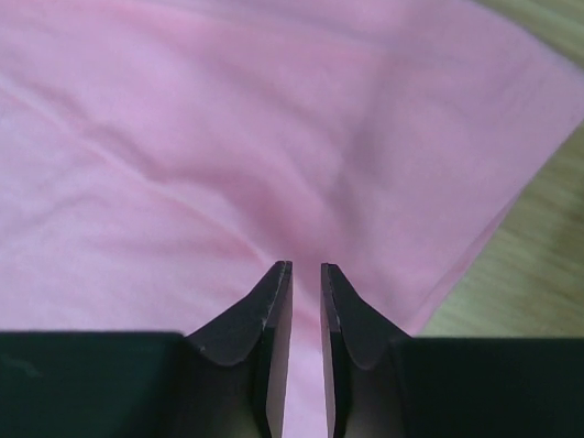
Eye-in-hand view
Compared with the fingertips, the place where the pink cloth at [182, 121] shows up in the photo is higher.
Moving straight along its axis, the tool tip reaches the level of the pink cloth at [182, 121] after 9 centimeters.
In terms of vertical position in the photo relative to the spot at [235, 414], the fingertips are further up.
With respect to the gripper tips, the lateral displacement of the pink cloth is 6 centimeters left.
